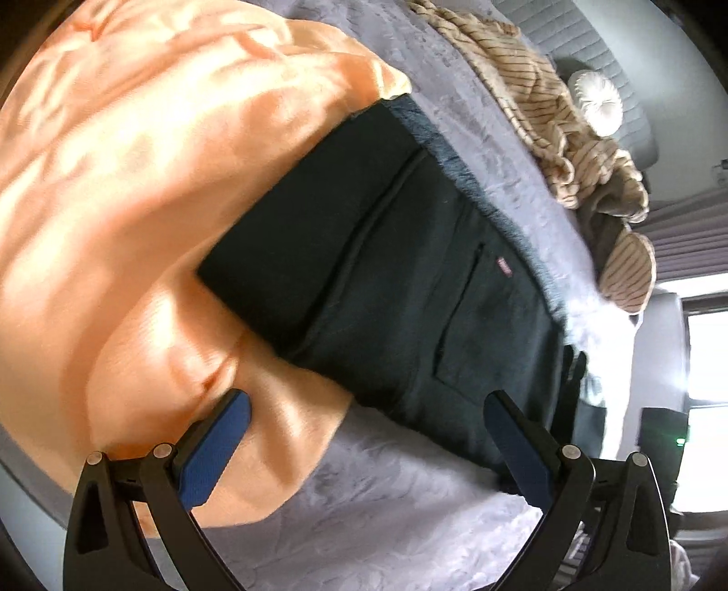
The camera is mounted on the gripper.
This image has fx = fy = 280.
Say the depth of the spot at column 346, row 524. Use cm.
about 13.3 cm
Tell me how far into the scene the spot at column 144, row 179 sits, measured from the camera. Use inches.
about 3.3 in
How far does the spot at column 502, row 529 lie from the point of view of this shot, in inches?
about 8.2 in
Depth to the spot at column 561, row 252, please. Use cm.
about 33.1 cm
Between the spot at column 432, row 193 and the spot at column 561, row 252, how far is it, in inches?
about 11.8 in
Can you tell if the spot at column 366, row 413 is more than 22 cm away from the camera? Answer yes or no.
no
